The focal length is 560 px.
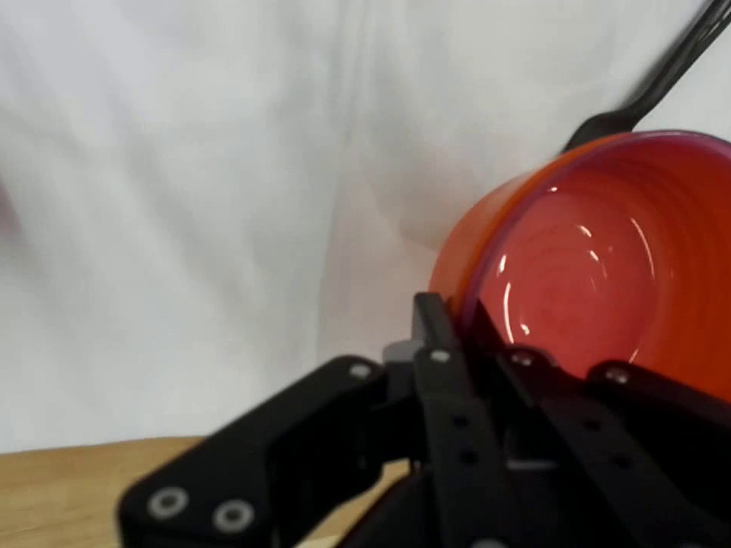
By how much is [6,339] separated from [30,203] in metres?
0.058

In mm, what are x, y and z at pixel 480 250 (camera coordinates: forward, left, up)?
(154, -31, 7)

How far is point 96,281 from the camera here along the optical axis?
0.217m

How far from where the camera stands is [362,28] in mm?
206

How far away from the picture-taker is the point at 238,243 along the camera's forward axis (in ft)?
0.746

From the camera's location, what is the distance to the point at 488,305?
0.673 feet

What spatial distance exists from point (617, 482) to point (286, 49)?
176mm

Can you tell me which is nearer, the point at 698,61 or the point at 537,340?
the point at 537,340

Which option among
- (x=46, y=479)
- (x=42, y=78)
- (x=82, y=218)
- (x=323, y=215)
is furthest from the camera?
(x=46, y=479)

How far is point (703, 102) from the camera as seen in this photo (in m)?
0.264

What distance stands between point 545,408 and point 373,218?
14.9 cm

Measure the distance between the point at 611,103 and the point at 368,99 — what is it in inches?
4.41

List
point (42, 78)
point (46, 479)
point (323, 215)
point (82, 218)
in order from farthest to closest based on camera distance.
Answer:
1. point (46, 479)
2. point (323, 215)
3. point (82, 218)
4. point (42, 78)

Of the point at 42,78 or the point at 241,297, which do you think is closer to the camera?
the point at 42,78

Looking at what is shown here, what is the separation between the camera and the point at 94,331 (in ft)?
0.739

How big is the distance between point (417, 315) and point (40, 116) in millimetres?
144

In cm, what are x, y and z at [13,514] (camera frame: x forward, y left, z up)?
(25.7, 16.4, -11.2)

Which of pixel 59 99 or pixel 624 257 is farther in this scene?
pixel 624 257

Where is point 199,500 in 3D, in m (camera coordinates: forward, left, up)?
(0.082, 0.025, -0.034)

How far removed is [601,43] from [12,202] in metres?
0.239

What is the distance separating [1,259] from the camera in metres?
0.203

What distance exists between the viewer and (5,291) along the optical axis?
0.209 m

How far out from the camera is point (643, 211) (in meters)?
0.199
